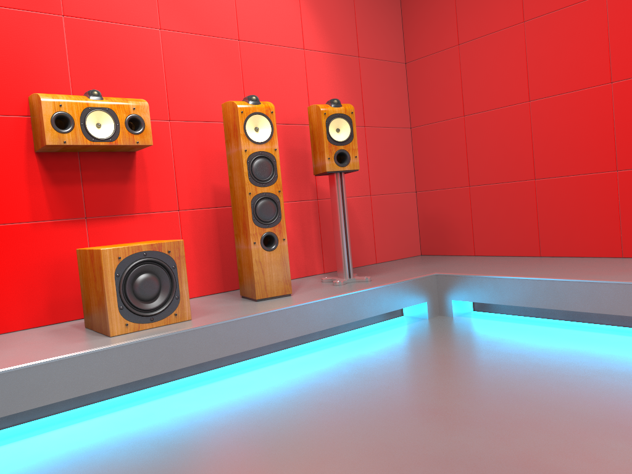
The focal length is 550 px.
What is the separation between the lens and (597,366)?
6.80 ft

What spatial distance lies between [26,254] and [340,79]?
231 cm

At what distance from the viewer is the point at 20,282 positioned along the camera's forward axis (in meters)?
2.56

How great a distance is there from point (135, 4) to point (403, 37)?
6.98 ft

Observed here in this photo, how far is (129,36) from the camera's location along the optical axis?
290 centimetres

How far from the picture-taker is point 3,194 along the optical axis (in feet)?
8.27

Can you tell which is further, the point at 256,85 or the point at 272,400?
the point at 256,85

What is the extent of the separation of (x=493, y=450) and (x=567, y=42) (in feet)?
8.86

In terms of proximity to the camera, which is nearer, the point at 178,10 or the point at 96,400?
the point at 96,400

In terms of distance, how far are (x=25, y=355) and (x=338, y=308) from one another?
1386 millimetres

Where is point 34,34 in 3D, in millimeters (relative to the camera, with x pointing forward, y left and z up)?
(2613, 1345, 968)

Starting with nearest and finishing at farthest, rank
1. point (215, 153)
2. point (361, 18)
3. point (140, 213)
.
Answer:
point (140, 213) < point (215, 153) < point (361, 18)

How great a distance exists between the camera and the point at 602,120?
3164 mm

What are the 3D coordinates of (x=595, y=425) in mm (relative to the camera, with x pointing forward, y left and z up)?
(1573, -804, -542)

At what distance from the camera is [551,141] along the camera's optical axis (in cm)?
341

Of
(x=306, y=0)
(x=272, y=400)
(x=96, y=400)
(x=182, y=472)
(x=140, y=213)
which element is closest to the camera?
(x=182, y=472)

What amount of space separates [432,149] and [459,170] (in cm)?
29

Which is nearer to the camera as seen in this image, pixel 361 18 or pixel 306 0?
pixel 306 0

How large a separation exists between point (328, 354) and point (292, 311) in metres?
0.27

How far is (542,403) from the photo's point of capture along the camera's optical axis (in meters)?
1.77

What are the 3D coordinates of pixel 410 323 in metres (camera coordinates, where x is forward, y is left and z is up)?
(3.08, -0.53, -0.49)

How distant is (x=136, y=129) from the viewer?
2724 mm

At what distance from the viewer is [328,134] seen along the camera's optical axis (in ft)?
10.0
